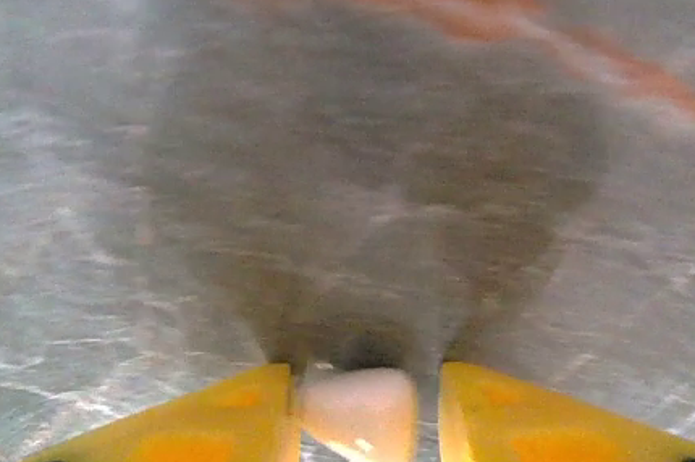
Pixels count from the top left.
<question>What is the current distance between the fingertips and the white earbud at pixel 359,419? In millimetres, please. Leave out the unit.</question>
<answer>7</answer>
